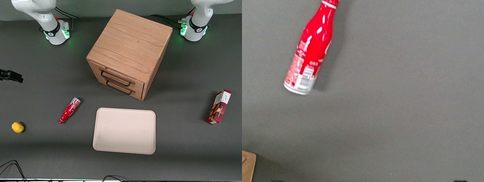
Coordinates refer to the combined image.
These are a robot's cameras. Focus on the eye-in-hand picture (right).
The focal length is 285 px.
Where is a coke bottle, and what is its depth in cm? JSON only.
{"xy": [310, 54], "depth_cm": 49.8}
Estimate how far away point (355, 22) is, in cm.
53.0
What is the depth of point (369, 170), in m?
0.603
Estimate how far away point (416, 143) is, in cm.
58.9
